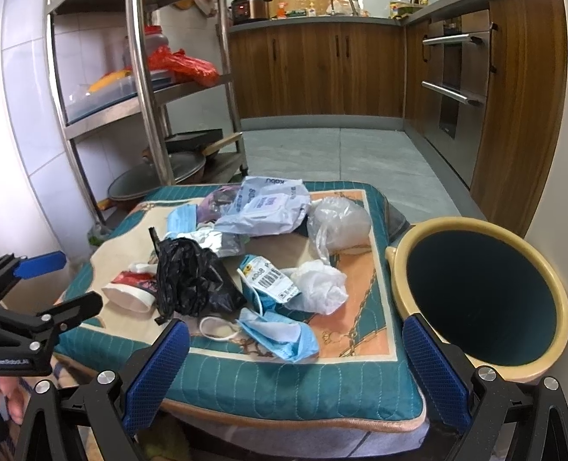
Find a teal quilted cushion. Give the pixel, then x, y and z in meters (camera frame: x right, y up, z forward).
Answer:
(297,388), at (0.010, -0.140, 0.207)

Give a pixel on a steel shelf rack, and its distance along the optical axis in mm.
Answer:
(145,90), 466 mm

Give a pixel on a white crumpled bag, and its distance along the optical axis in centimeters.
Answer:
(318, 286), 26.0 centimeters

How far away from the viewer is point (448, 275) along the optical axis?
1.205ft

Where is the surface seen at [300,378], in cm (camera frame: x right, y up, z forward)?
(1.3, -13.4, 21.5)

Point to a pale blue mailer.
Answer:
[262,211]

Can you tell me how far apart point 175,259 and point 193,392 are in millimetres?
134

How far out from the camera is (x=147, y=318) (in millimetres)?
287

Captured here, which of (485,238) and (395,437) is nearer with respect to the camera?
(395,437)

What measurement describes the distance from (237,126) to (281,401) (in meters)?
1.039

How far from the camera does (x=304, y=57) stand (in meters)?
1.450

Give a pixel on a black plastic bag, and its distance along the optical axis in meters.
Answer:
[193, 280], 0.261 meters

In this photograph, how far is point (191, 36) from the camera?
3.829ft

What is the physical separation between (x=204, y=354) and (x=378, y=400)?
17.7 centimetres

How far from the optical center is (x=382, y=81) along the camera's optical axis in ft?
4.732

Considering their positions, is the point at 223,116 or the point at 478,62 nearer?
the point at 478,62

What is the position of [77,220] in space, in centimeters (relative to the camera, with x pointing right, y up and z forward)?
(-67.6, 4.3, 67.9)

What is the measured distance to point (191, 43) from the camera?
118.9cm

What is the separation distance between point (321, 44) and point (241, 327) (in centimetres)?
171.6

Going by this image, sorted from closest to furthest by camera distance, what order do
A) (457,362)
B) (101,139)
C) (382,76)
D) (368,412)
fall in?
(457,362)
(368,412)
(101,139)
(382,76)

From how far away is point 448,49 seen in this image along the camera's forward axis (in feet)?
2.290

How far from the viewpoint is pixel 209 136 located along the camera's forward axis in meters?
0.935
